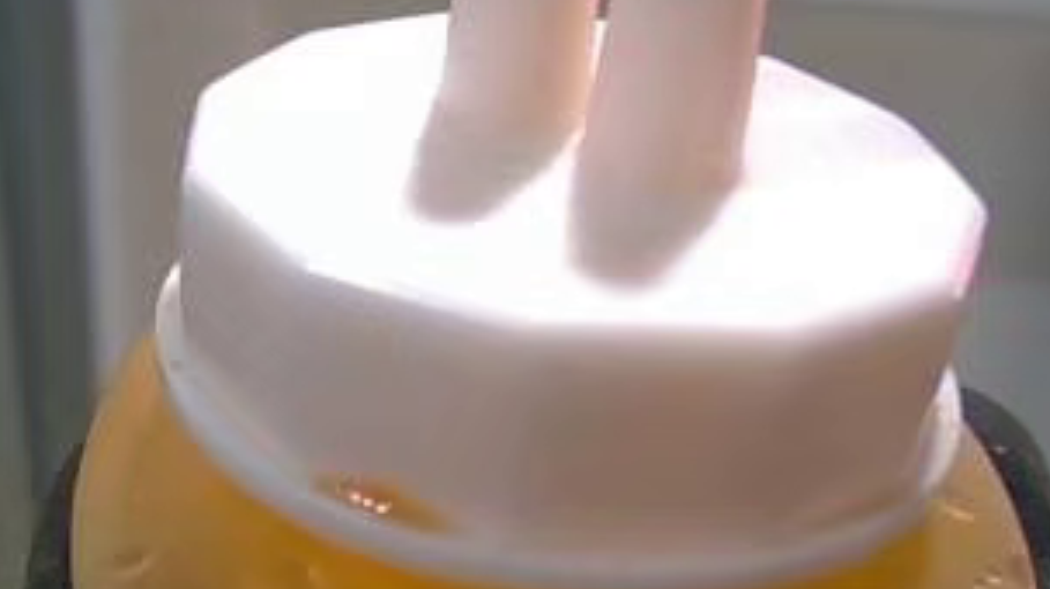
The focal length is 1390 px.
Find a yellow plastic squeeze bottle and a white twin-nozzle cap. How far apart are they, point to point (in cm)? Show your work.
Yellow plastic squeeze bottle: at (552, 563), depth ≈ 5.8 cm
White twin-nozzle cap: at (639, 303), depth ≈ 5.6 cm
Difference across the image ≈ 1.1 cm
Depth difference = 5.8 - 5.6 = 0.2 cm
Distance = √(difference across the image² + depth difference²) = √(1.1² + 0.2²) = 1.1 cm
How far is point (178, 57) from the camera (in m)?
0.358
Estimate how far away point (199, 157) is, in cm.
6.3
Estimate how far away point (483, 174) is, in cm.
6.2
